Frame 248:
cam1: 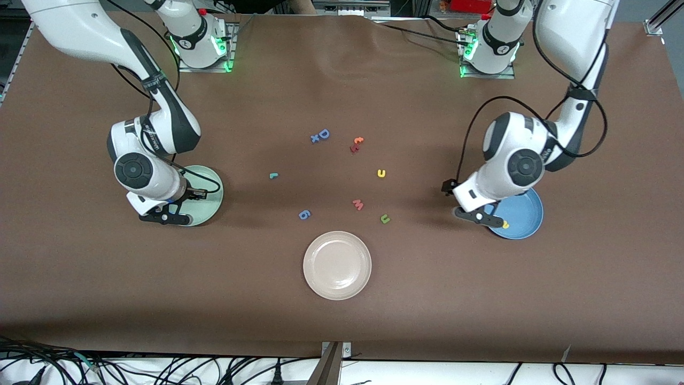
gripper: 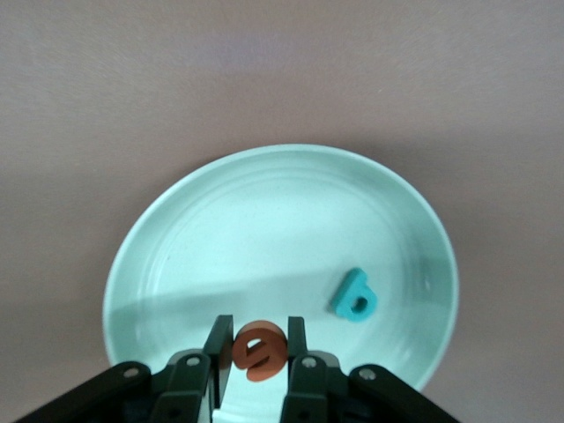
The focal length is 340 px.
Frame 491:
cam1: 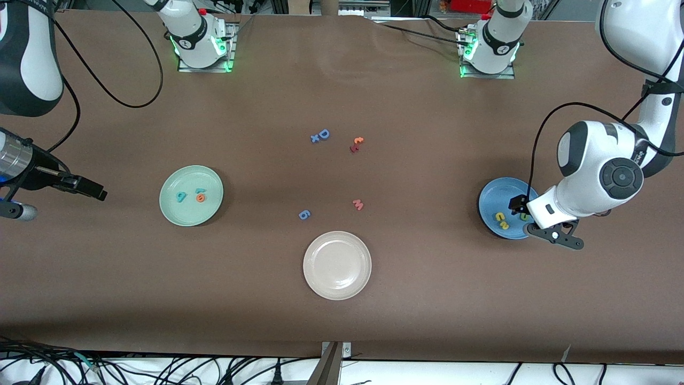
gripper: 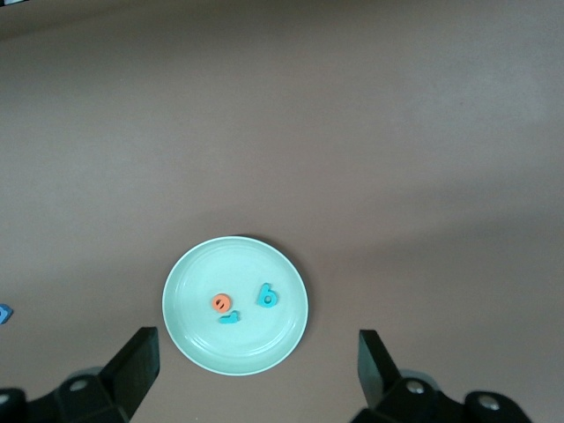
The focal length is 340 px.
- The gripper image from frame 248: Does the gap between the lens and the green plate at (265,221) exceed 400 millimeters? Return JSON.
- {"estimate": false}
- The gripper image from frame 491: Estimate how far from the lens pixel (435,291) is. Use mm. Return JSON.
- {"estimate_mm": 478}
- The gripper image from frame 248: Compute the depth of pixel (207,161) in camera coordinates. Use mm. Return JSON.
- {"estimate_mm": 188}
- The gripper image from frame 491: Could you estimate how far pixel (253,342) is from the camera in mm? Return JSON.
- {"estimate_mm": 492}
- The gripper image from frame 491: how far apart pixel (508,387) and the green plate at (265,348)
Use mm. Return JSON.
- {"estimate_mm": 358}
